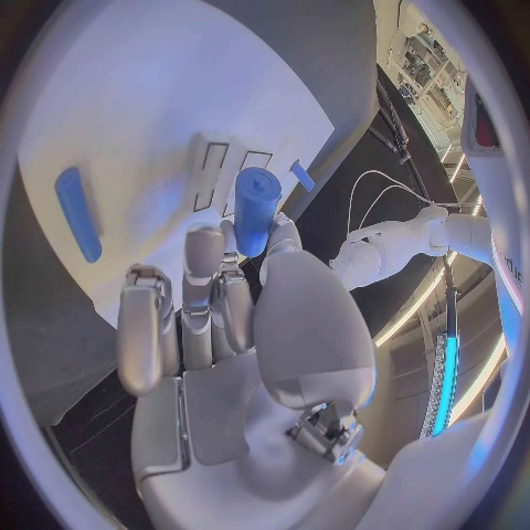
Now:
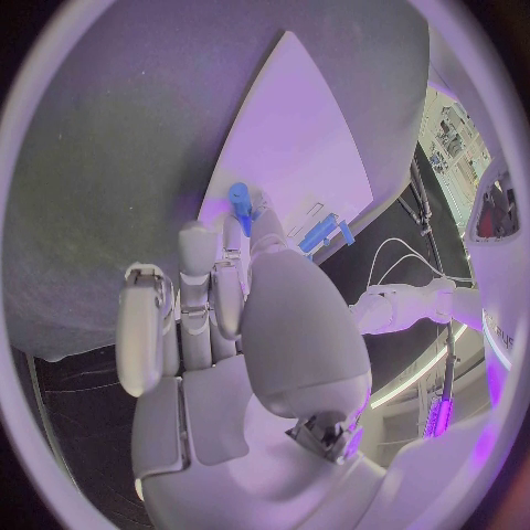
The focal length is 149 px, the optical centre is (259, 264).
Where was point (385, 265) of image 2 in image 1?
[365, 203]
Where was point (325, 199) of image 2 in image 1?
[237, 136]
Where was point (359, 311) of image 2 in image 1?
[342, 265]
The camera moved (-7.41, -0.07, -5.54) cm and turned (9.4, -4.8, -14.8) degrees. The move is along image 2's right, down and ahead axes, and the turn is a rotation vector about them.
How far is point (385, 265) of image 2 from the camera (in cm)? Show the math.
Match in image 1: (365, 203)
Lens distortion: too large to triangulate
Estimated depth: about 59.2 cm
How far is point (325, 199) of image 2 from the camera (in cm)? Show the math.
Match in image 1: (237, 136)
Lens distortion: too large to triangulate
Estimated depth: about 17.6 cm
